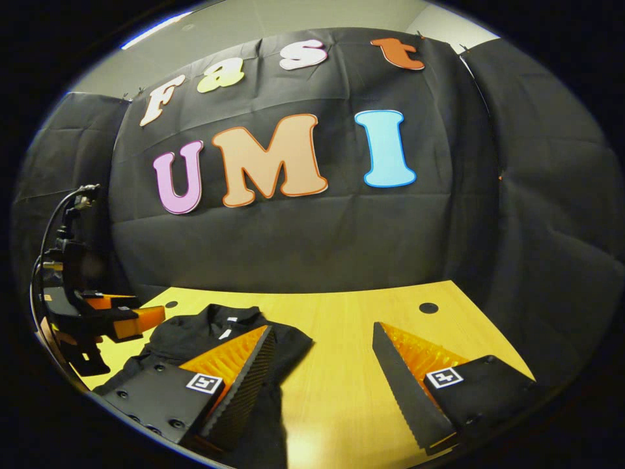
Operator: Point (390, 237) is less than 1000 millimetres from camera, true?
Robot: Yes.
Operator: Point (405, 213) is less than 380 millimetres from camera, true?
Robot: No.
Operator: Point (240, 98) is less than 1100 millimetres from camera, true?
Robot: Yes.
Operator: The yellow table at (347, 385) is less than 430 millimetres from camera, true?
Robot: Yes.
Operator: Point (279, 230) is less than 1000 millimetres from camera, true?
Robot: Yes.
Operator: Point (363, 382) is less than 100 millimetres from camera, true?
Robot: No.
